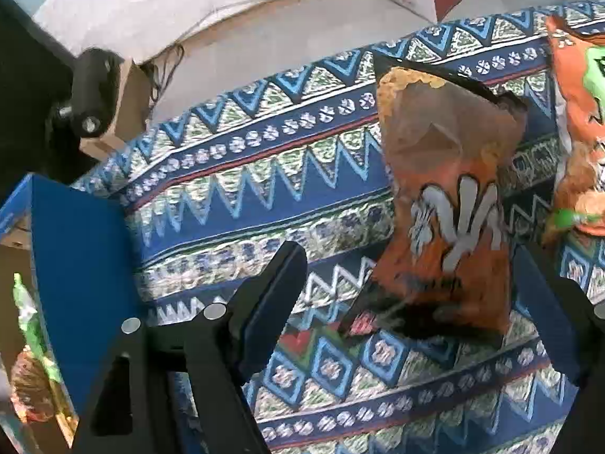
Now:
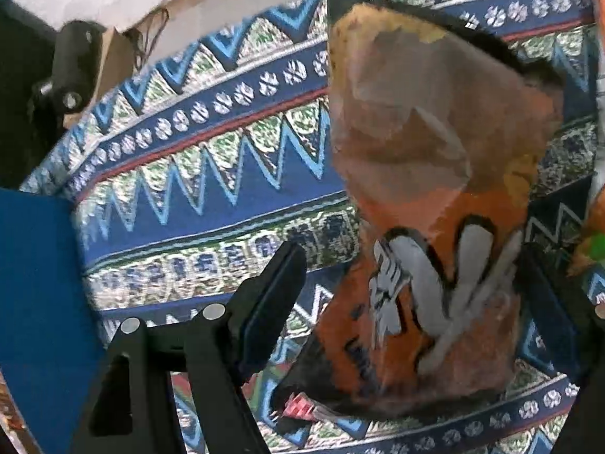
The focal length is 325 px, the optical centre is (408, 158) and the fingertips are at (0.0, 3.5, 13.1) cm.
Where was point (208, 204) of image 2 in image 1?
[276, 201]
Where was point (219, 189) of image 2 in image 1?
[286, 190]
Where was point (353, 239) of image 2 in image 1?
[390, 223]
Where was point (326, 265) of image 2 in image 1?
[370, 241]
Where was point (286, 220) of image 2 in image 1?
[340, 210]
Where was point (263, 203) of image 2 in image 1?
[322, 199]
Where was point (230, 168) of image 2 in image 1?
[296, 174]
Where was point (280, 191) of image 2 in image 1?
[335, 190]
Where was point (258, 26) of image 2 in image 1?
[318, 72]
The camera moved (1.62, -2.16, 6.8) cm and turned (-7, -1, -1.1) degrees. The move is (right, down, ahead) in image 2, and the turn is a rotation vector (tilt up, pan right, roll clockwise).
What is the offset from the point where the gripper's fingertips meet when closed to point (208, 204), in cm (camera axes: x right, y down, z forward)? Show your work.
Match in image 1: (276, 201)
Lens distortion: too large to triangulate
Depth ~ 14.0 cm
Right of the camera ~ -10.1 cm
Down from the camera ~ 2.3 cm
Offset = (right, down, depth) - fingertips = (-10.1, 2.3, 14.0) - (0.0, 3.5, 13.1) = (-10.1, -1.2, 0.9) cm
Between the fingers? no
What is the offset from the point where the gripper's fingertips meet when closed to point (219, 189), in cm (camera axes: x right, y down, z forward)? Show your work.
Match in image 1: (286, 190)
Lens distortion: too large to triangulate
Depth ~ 14.2 cm
Right of the camera ~ -9.5 cm
Down from the camera ~ 1.5 cm
Offset = (right, down, depth) - fingertips = (-9.5, 1.5, 14.2) - (0.0, 3.5, 13.1) = (-9.5, -2.0, 1.1) cm
Between the fingers? no
